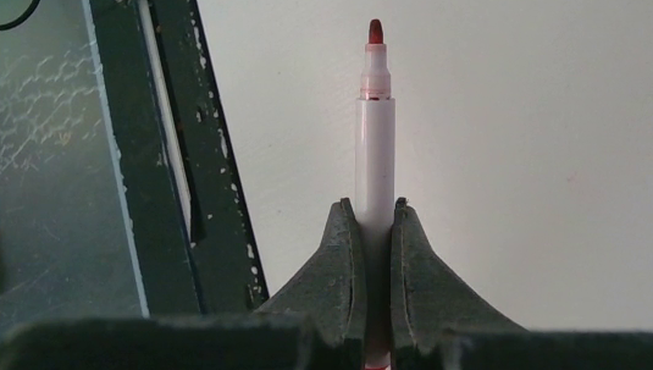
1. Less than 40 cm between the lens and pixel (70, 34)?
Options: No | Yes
No
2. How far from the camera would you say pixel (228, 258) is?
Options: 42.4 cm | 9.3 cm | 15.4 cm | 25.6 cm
42.4 cm
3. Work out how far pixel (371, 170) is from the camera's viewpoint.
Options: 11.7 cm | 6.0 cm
11.7 cm
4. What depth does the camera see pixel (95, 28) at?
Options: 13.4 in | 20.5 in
20.5 in
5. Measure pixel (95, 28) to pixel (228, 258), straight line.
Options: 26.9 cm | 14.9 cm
26.9 cm
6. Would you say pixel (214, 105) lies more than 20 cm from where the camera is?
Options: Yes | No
Yes
